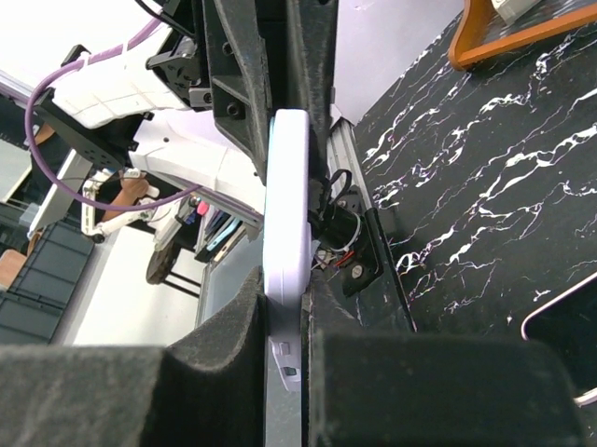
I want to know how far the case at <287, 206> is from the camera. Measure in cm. 11.5
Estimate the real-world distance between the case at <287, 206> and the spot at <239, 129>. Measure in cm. 10.3
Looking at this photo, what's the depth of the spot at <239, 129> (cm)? 20.4
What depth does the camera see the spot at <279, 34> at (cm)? 19.9
